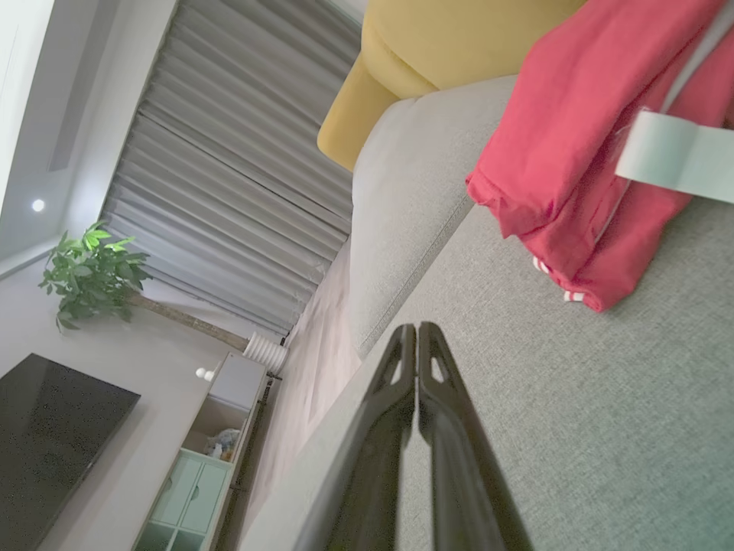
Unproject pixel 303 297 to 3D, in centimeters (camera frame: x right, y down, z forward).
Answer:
(-67.4, 24.0, 414.2)

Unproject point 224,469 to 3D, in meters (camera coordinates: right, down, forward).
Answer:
(-0.850, 1.159, 2.264)

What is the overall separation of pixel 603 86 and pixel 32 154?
399.4cm

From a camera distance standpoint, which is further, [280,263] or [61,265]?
[280,263]

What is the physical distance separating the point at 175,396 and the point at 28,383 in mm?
856

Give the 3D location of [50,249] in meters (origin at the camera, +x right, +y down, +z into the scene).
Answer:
(-2.794, -0.218, 3.628)

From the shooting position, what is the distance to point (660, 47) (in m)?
0.14

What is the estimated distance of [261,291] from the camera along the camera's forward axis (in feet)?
13.51

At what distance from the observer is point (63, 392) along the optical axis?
250.1cm

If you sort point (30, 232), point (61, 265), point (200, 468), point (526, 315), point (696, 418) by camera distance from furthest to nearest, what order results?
point (30, 232), point (61, 265), point (200, 468), point (526, 315), point (696, 418)

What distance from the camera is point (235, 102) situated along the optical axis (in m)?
3.47

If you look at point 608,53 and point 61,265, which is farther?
point 61,265

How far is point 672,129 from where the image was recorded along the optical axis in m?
0.14

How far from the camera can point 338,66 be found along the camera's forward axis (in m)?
3.38

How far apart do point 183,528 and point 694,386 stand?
7.821 feet

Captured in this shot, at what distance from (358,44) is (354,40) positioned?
37 mm

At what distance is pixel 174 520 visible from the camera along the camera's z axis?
74.55 inches

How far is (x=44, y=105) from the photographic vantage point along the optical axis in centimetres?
295.7

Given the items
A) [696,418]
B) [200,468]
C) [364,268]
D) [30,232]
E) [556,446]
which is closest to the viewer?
[696,418]

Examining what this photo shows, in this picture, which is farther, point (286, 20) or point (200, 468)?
point (286, 20)

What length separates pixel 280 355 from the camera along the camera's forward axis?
3.54 meters

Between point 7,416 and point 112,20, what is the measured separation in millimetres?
2882

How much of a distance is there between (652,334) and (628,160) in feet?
0.24
